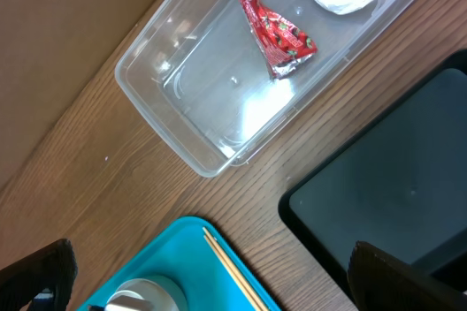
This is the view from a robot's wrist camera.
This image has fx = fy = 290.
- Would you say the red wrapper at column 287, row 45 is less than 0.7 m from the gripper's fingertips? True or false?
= true
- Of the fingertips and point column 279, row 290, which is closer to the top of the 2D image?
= the fingertips
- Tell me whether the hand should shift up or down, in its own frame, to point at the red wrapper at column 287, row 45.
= up
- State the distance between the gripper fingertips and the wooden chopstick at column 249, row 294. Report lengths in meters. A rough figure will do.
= 0.35
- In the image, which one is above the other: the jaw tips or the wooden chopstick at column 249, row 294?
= the jaw tips
